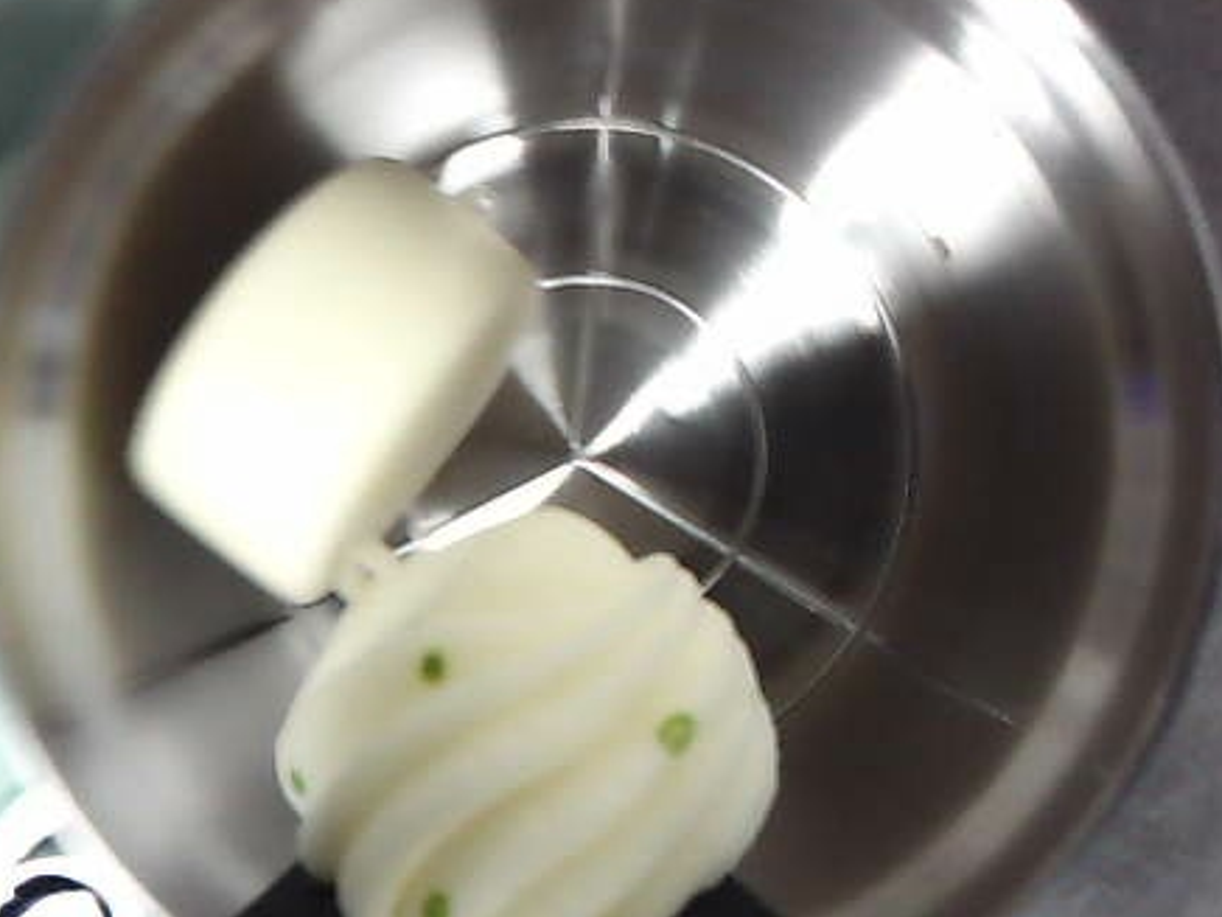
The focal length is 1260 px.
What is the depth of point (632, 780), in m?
0.099
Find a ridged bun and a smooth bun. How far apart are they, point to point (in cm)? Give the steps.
Ridged bun: pixel (533, 800), depth: about 10.0 cm
Smooth bun: pixel (332, 368), depth: about 16.5 cm
Difference across the image: about 5.1 cm
Depth difference = 16.5 - 10.0 = 6.5 cm
Straight-line distance = sqrt(difference across the image^2 + depth difference^2) = sqrt(5.1^2 + 6.5^2) = 8.3 cm
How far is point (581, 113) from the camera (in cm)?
20.0
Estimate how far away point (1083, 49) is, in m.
0.139
